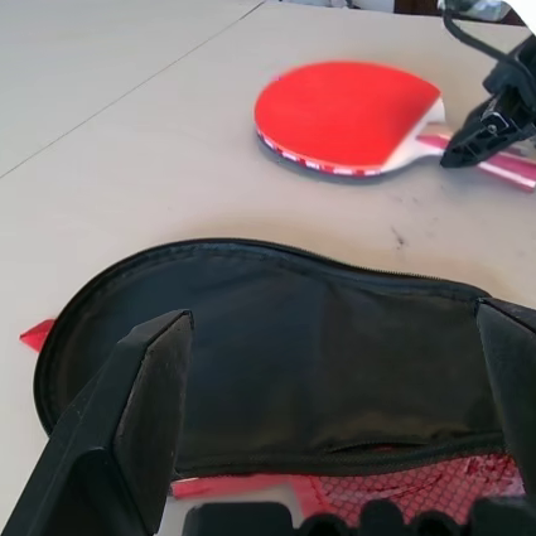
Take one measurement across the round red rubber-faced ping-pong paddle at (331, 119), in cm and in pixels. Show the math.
Real size ≈ 16.1 cm
Edge pixels: (255, 119), (444, 119)
Size in pixels = 444 − 255 = 189 px
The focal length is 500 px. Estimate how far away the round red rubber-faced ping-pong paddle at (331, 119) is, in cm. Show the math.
Depth = focal length × real size ÷ size in pixels = 500 × 16.1 ÷ 189 = 42.6 cm
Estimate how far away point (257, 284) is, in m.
0.308
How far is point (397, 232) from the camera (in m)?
0.351
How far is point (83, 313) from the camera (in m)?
0.286
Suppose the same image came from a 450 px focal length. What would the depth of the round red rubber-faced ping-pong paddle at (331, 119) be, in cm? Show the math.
Depth = focal length × real size ÷ size in pixels = 450 × 16.1 ÷ 189 = 38.3 cm
